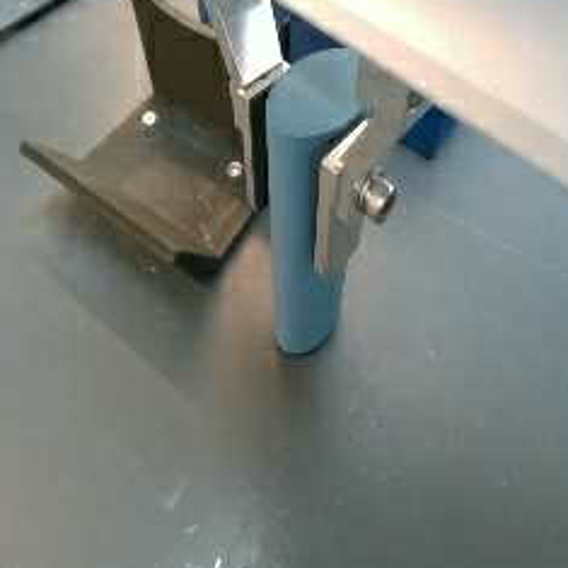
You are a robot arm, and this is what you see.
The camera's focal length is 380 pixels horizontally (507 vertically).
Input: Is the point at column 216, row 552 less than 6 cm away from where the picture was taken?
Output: no
